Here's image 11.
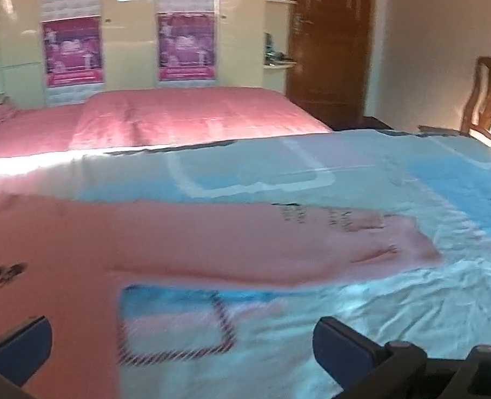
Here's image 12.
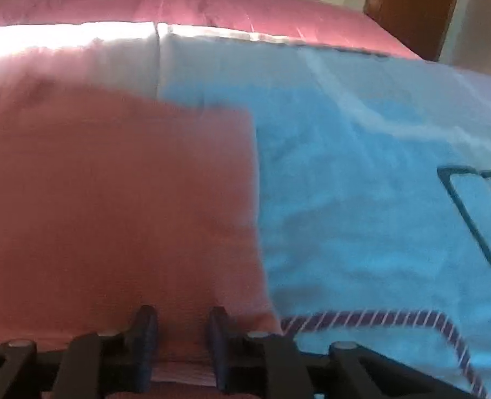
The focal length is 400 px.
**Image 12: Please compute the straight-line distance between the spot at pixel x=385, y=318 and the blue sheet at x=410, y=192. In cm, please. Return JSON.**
{"value_cm": 12.1}

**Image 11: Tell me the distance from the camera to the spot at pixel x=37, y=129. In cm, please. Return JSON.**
{"value_cm": 164.9}

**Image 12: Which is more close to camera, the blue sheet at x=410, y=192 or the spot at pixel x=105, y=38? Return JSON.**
{"value": "blue sheet at x=410, y=192"}

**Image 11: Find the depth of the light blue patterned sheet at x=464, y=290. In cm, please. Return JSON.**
{"value_cm": 42.4}

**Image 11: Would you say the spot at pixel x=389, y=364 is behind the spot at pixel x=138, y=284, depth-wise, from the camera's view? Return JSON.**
{"value": false}

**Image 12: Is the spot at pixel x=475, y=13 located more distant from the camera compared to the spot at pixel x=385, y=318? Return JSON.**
{"value": true}

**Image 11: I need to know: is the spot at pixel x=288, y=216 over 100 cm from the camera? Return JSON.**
{"value": false}

